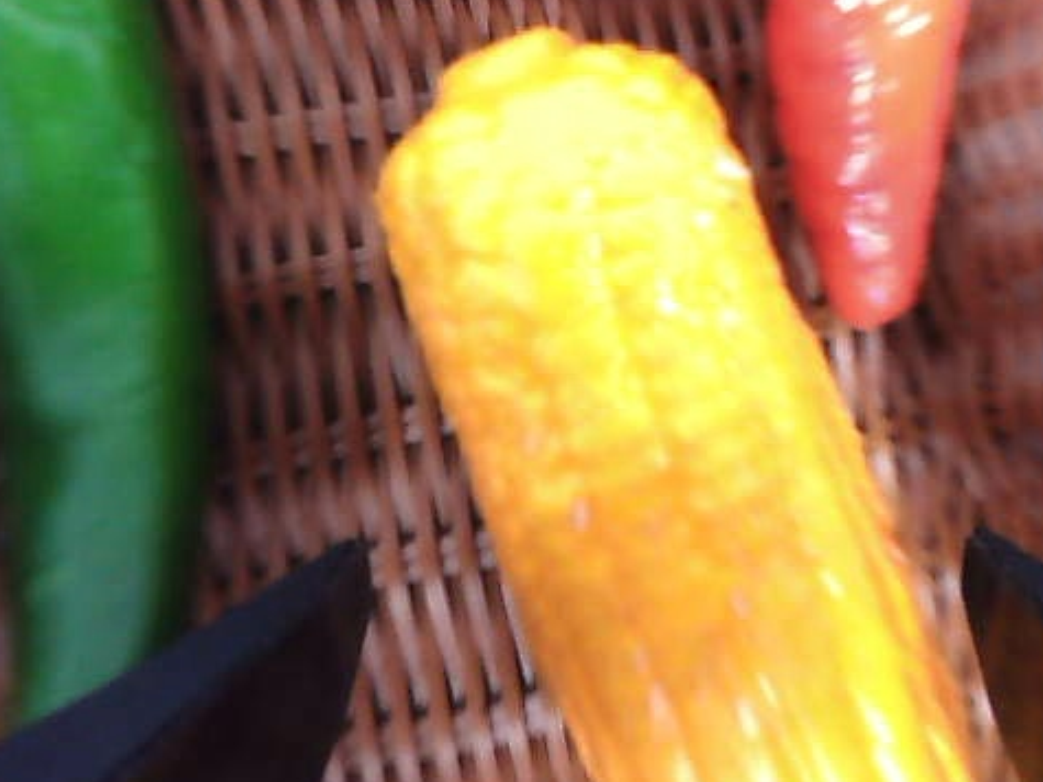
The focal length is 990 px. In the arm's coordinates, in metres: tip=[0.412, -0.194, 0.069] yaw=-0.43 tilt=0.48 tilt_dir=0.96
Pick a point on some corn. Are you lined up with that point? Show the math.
Corn: at (705, 567)
Spot straight below the gripper: (678, 561)
Gap right in the picture ~ 0.001 m
Gap up in the picture ~ 0.002 m
Picture right, in the arm's axes = (cos(yaw), sin(yaw)) = (cos(-0.43), sin(-0.43)) = (0.909, -0.417)
Picture up, in the arm's axes = (-sin(yaw), cos(yaw)) = (0.417, 0.909)
Move = gap right * picture right + gap up * picture up = 0.001 * (0.909, -0.417) + 0.002 * (0.417, 0.909) = (0.002, 0.001) m
Target = tip + move = (0.412, -0.194) + (0.002, 0.001) = (0.414, -0.193) m
Length of the move = sqrt(0.002**2 + 0.001**2) = 0.002 m
Lined up (within 0.02 m)? 0.002 < 0.02, so yes
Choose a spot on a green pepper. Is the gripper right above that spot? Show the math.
Green pepper: at (80, 260)
Spot straight below the gripper: (678, 561)
Gap right in the picture ~ -0.074 m
Gap up in the picture ~ 0.039 m
Picture right, in the arm's axes = (cos(yaw), sin(yaw)) = (cos(-0.43), sin(-0.43)) = (0.909, -0.417)
Picture up, in the arm's axes = (-sin(yaw), cos(yaw)) = (0.417, 0.909)
Move = gap right * picture right + gap up * picture up = -0.074 * (0.909, -0.417) + 0.039 * (0.417, 0.909) = (-0.051, 0.066) m
Target = tip + move = (0.412, -0.194) + (-0.051, 0.066) = (0.361, -0.128) m
Length of the move = sqrt((-0.051)**2 + 0.066**2) = 0.083 m
Lined up (within 0.02 m)? 0.083 >= 0.02, so no
